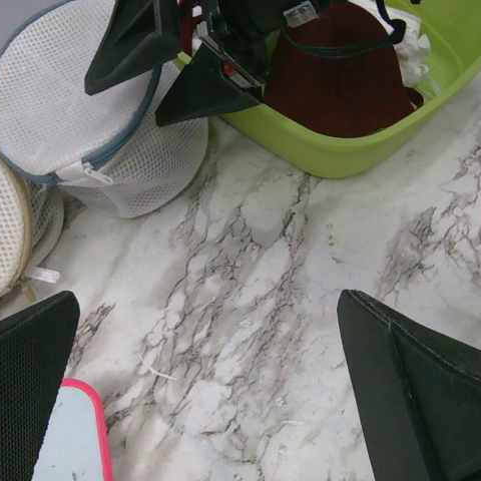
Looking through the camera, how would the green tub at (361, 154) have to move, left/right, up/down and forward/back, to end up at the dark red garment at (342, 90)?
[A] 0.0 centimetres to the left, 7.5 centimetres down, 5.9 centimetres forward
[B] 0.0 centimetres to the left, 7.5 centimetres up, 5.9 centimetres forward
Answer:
B
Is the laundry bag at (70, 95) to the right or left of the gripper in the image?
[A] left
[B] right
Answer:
A
